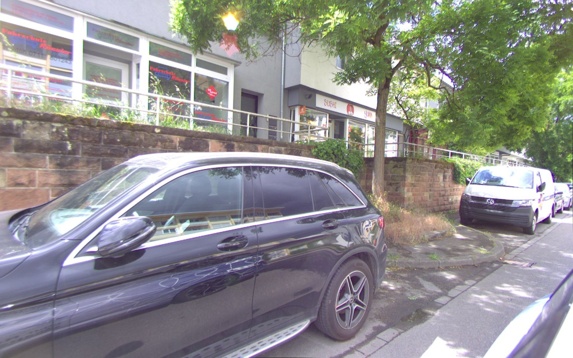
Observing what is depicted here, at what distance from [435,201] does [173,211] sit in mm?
9629

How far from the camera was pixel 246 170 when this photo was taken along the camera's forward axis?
2.25m

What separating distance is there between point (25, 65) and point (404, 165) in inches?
344

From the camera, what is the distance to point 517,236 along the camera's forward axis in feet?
25.6

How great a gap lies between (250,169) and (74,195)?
65.5 inches

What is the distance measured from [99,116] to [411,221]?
599 cm

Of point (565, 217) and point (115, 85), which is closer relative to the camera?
point (115, 85)

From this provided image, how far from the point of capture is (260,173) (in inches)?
90.5

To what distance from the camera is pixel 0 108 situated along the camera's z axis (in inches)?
121

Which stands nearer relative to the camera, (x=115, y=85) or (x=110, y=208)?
(x=110, y=208)

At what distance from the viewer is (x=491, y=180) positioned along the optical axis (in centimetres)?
950

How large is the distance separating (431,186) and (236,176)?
9505 mm

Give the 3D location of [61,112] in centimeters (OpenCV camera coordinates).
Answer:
(-275, -76, 367)

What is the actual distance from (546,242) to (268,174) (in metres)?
8.36

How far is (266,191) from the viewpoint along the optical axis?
88.2 inches

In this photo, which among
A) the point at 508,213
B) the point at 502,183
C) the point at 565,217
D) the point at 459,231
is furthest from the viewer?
the point at 565,217

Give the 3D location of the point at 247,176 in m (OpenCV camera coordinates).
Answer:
(-0.26, 0.00, 2.19)

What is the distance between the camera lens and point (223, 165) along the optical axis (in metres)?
2.06

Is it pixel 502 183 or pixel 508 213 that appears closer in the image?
pixel 508 213

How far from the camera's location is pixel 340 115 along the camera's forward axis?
530 inches

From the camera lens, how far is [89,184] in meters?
2.71

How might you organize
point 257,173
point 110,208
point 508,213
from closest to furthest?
point 257,173, point 110,208, point 508,213

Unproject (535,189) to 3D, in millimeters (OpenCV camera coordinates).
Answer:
(7226, 384, 8458)
